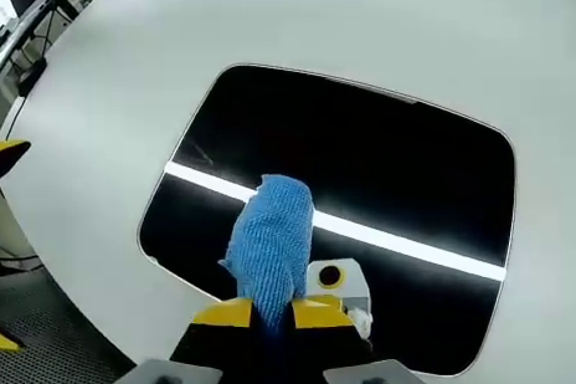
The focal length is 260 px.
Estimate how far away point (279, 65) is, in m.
0.188
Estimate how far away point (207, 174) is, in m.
0.166
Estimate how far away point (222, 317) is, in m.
0.080
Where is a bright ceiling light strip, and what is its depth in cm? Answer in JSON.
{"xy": [327, 221], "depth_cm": 13.6}
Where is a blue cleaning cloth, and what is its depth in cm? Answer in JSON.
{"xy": [266, 259], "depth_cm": 10.1}
